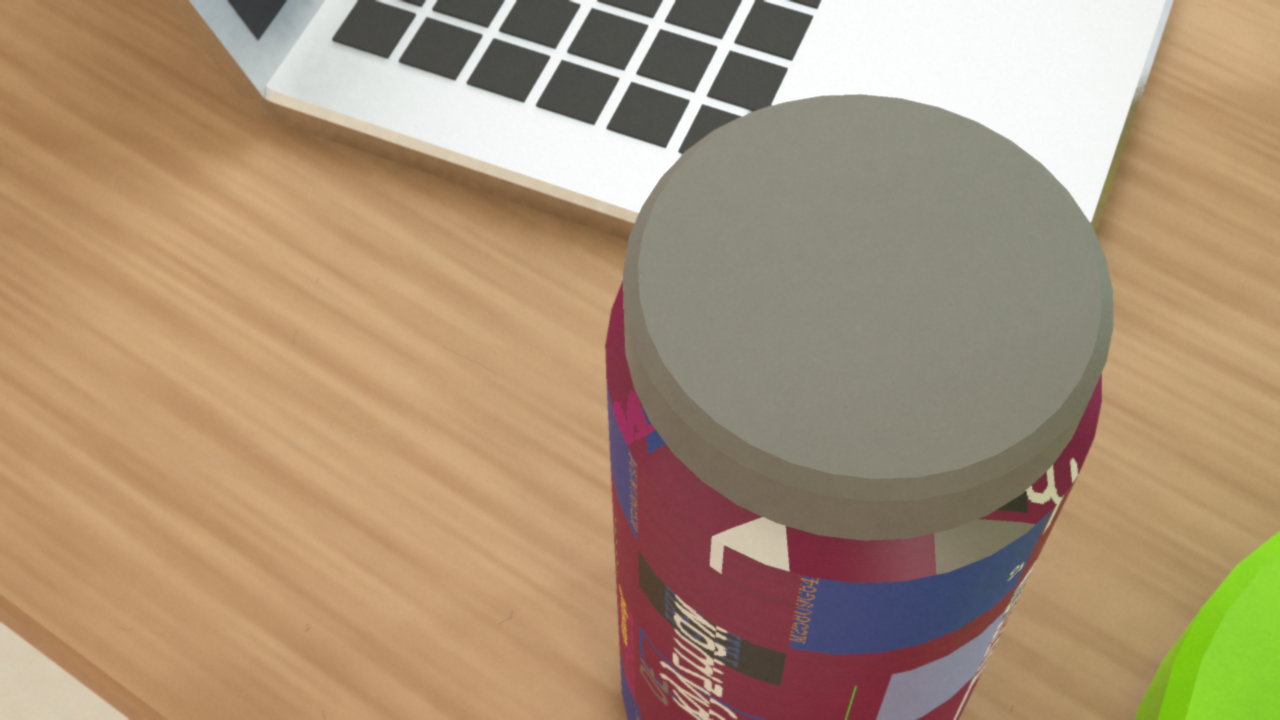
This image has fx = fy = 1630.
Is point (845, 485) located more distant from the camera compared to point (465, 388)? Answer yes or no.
no
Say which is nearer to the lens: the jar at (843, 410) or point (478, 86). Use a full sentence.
Of point (478, 86) and the jar at (843, 410), the one nearer the lens is the jar at (843, 410).
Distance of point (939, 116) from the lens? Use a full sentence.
In camera coordinates, point (939, 116) has a depth of 0.223 m.
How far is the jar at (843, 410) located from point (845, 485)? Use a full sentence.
The segment joining the jar at (843, 410) and point (845, 485) has a length of 0.010 m.
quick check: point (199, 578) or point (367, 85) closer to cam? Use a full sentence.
Comparing how far point (199, 578) and point (367, 85) are from the camera, the nearer is point (199, 578).
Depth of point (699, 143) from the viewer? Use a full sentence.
Looking through the camera, point (699, 143) is about 0.222 m away.
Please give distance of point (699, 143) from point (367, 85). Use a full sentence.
Measured in 3D, the distance from point (699, 143) to point (367, 85) is 0.204 m.
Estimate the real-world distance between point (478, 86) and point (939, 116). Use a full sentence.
A straight line from point (478, 86) to point (939, 116) would be 0.204 m long.
